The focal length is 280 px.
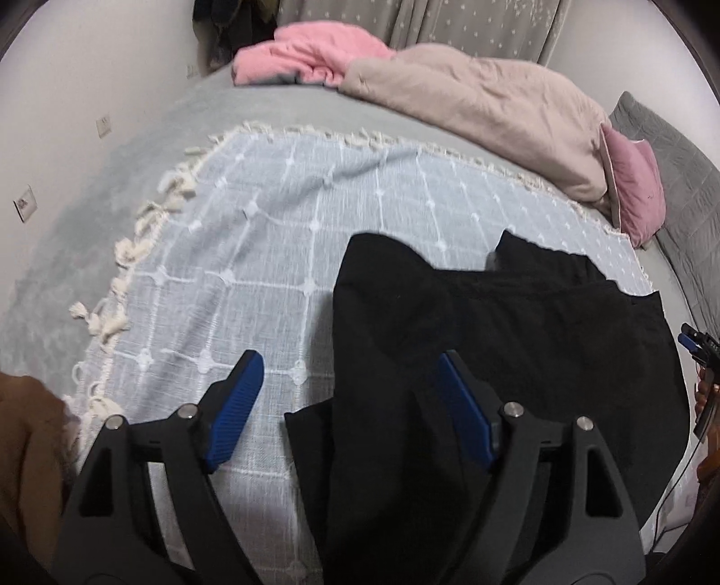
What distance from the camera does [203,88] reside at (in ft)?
1.494

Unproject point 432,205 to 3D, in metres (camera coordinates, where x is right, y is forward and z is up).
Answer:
(0.101, 0.319, 0.101)

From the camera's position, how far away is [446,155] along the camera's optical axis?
0.422m

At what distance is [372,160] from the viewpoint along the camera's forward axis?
0.350 m

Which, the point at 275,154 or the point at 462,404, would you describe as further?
the point at 275,154

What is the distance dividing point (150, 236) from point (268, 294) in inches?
5.19

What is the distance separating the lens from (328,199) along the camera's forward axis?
11.19 inches

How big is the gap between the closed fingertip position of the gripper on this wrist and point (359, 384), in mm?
19

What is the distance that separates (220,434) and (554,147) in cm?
81.5

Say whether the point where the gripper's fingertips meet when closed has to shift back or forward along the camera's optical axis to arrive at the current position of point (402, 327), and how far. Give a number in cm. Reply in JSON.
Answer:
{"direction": "forward", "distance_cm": 5.3}

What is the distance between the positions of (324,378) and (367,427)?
62 mm

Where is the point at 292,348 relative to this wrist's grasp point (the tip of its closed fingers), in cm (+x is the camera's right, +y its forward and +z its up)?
(-4.0, 5.9, -0.7)

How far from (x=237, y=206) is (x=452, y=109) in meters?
0.528

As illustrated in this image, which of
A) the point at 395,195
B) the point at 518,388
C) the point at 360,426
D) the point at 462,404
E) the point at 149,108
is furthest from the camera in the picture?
the point at 149,108

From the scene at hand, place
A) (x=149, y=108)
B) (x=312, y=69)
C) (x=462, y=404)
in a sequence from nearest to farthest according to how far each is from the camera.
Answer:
(x=462, y=404) < (x=312, y=69) < (x=149, y=108)

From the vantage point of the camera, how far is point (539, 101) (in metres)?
0.505

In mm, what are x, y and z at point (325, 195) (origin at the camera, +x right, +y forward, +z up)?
(-26, 286, 100)

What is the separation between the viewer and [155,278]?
18.4 cm

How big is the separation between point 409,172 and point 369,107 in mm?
300

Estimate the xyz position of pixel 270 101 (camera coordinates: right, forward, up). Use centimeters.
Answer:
(-15.9, 44.9, 37.5)

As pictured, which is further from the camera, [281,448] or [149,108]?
[149,108]

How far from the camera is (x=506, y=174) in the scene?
0.460 meters

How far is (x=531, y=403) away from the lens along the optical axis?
16.5 cm

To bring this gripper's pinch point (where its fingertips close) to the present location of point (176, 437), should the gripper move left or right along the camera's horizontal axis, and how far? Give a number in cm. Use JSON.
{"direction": "left", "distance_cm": 4.7}

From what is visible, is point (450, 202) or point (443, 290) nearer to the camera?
point (443, 290)

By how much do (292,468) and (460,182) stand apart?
1.325 feet

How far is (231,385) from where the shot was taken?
8.6 cm
